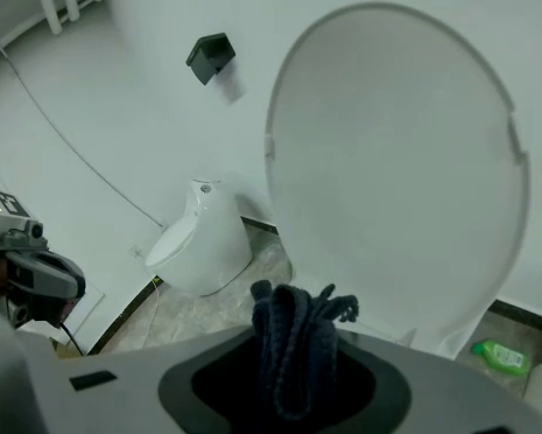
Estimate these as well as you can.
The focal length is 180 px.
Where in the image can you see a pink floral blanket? pink floral blanket not visible
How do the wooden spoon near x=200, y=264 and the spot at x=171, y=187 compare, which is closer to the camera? not found
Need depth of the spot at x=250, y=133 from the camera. 78.1 centimetres
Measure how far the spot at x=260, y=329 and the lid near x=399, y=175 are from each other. 18.7 centimetres
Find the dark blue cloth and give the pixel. x=293, y=342
